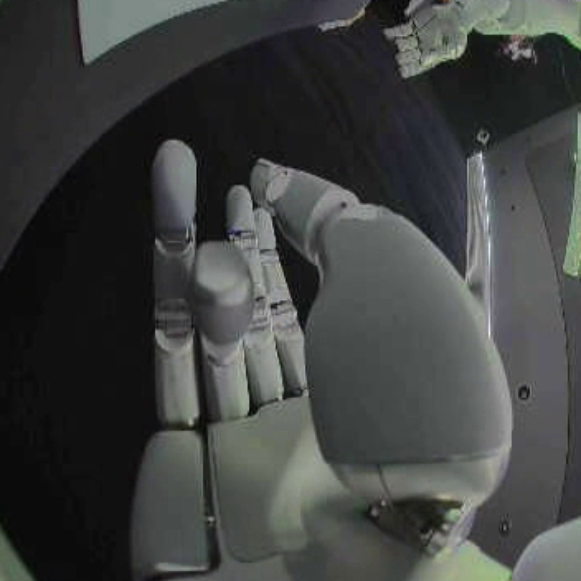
Range to the surface at (491, 241)? Use meters. No need to be exact. Number only.
Answer: 1.4
the camera and the surface at (514, 286) more than 0.6 meters apart? (Y/N)
Answer: Y
I want to know how far the surface at (489, 141) is from the camera. Use meters. No need to be exact. Number only.
Answer: 1.7
